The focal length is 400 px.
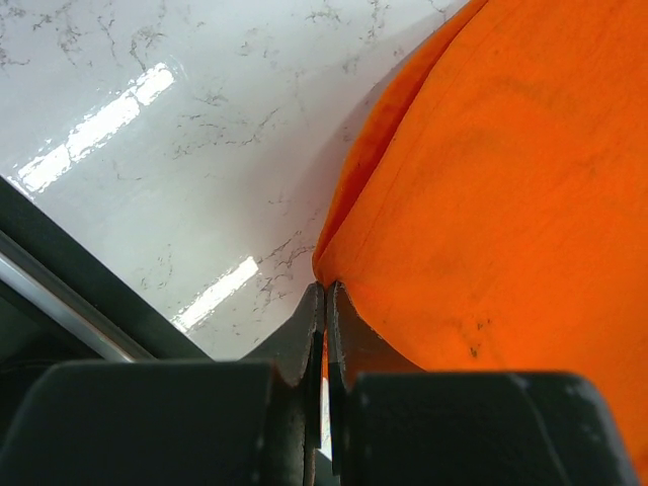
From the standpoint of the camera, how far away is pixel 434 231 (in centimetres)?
27.6

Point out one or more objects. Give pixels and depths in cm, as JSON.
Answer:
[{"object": "orange cloth", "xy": [506, 182], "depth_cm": 28.2}]

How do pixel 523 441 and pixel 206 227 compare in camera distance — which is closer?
pixel 523 441

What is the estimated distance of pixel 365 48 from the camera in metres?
0.227

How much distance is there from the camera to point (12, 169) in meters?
0.187

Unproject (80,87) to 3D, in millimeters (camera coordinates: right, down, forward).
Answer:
(-119, -75, 187)

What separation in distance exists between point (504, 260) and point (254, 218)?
19.2cm

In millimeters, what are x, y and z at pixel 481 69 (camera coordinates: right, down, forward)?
(97, -112, 251)

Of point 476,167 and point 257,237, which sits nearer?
point 257,237

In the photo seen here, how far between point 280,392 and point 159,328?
21.9 centimetres

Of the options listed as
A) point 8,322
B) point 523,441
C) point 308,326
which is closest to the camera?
point 523,441

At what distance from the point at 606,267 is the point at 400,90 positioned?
24.9 centimetres

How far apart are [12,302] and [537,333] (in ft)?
1.196

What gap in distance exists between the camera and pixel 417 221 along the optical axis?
27.1 centimetres

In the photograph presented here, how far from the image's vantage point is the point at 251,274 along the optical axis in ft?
0.792

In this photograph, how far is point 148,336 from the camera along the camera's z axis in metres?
0.236

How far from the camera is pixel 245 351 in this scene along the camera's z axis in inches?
9.99

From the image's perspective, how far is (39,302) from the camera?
0.669ft
